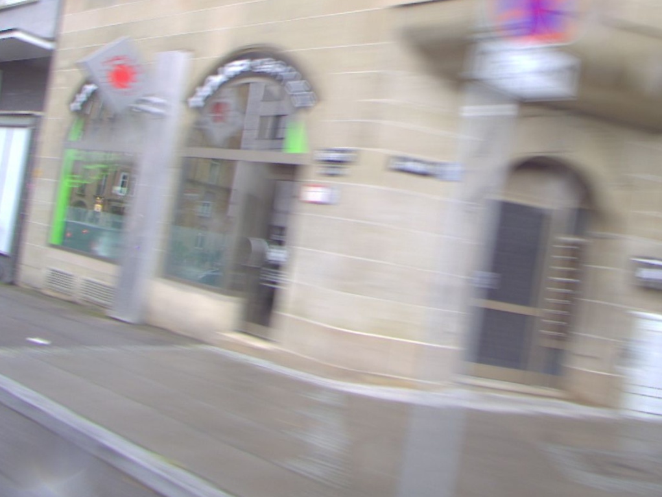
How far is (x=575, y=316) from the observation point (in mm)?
7240

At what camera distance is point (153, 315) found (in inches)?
376

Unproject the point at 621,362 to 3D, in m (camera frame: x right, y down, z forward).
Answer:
(3.29, 1.25, 6.85)

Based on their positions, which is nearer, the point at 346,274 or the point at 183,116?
the point at 346,274

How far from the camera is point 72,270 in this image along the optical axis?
37.2 feet

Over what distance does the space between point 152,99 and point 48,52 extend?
424cm

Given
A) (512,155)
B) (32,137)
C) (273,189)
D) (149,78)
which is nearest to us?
(512,155)

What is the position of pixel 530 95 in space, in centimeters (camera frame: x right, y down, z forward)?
(102, -76, 318)

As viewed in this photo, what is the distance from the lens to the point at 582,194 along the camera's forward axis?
23.8ft

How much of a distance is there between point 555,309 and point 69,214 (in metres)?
8.41

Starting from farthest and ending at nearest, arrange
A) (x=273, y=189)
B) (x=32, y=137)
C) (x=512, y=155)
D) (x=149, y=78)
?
(x=32, y=137) → (x=149, y=78) → (x=273, y=189) → (x=512, y=155)

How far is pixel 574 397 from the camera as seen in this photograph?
7.00 metres

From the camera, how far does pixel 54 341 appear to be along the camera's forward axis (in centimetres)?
792

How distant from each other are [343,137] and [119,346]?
351cm

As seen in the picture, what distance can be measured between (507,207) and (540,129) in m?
0.95

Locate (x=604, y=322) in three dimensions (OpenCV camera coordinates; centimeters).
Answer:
(311, 81, 691)

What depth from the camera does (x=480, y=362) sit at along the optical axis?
23.9 ft

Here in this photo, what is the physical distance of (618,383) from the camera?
22.5ft

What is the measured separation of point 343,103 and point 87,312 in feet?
18.7

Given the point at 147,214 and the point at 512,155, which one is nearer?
the point at 512,155

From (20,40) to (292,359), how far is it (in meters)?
8.66

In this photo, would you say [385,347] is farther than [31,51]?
No

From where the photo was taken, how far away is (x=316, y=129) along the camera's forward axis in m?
7.68
